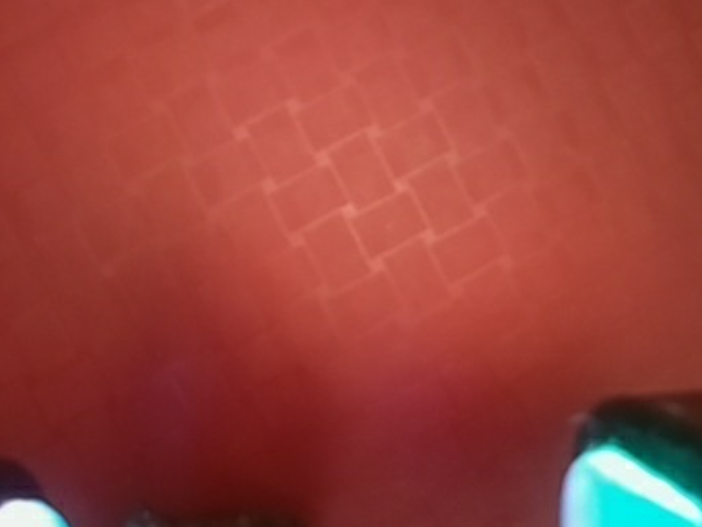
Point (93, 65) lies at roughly 8.9 centimetres from the camera.
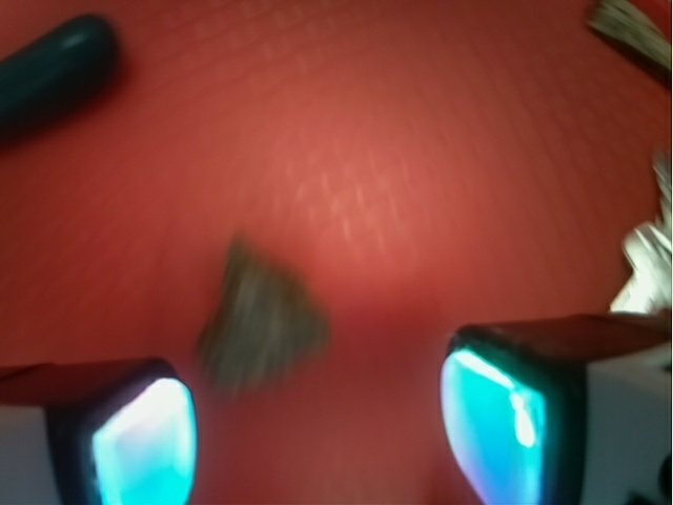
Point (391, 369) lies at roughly 10.8 centimetres from the camera.
